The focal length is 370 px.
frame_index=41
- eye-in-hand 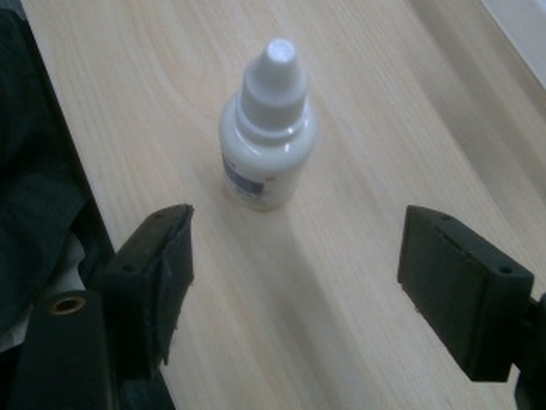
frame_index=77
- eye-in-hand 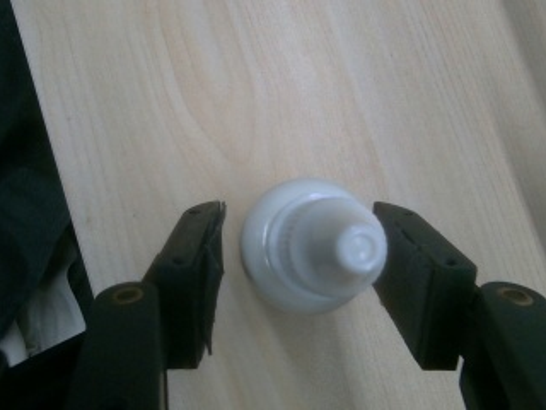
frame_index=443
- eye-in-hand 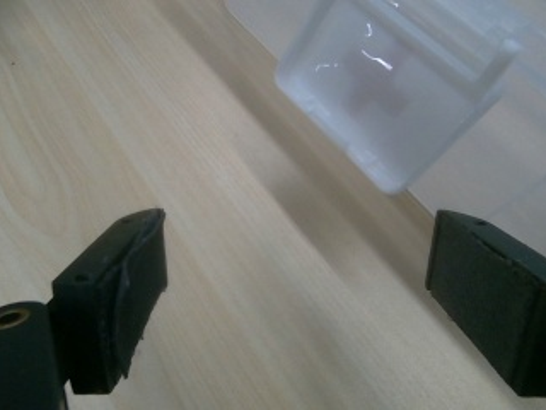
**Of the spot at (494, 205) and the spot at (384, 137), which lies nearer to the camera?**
The spot at (384, 137)

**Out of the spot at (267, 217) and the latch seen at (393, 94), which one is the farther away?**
The spot at (267, 217)

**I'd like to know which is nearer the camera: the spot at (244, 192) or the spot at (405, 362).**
The spot at (405, 362)

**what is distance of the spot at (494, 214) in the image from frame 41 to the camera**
6.5 inches

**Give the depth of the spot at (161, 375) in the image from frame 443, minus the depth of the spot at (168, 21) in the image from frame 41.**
-1.0 inches

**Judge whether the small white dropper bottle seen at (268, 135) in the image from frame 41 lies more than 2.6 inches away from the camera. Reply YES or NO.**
YES

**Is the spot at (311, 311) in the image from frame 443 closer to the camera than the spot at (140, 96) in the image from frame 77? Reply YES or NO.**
NO

